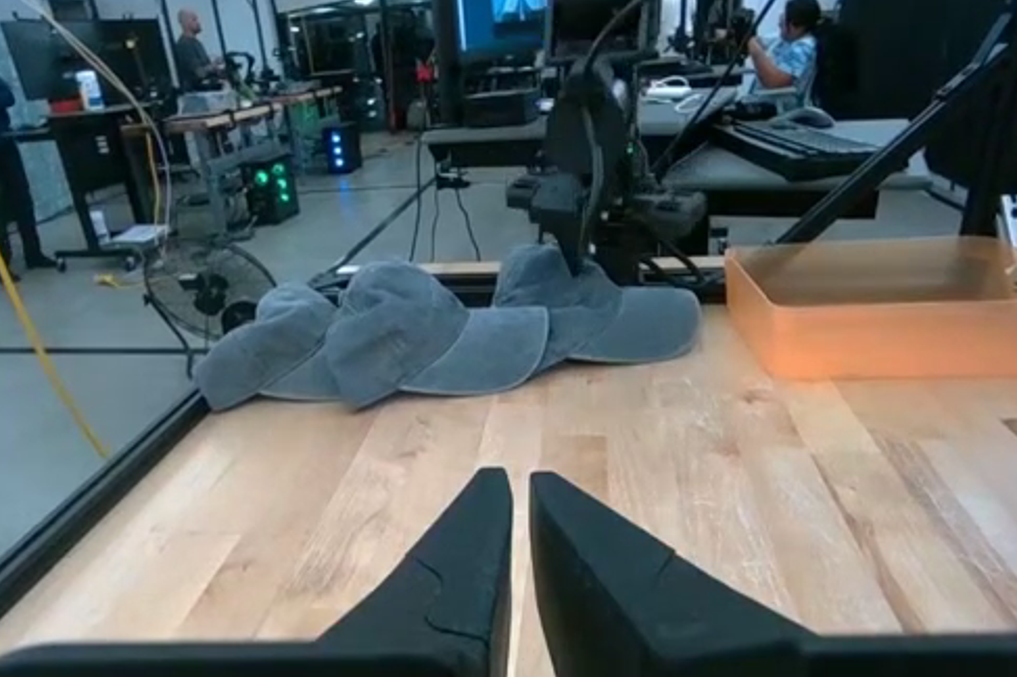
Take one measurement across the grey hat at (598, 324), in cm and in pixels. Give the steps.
True size: about 18.3 cm
Endpoints: (495, 289), (683, 354)
Apparent size = sqrt((683 - 495)^2 + (354 - 289)^2) = 199 px
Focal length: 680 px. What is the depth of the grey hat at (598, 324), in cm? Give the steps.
Depth = focal length * true size / apparent size = 680 * 18.3 / 199 = 62.5 cm
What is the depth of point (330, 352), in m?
0.603
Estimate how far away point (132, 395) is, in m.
2.657
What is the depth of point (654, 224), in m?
0.575
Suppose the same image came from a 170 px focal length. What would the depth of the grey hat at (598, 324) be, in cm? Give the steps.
Depth = focal length * true size / apparent size = 170 * 18.3 / 199 = 15.6 cm
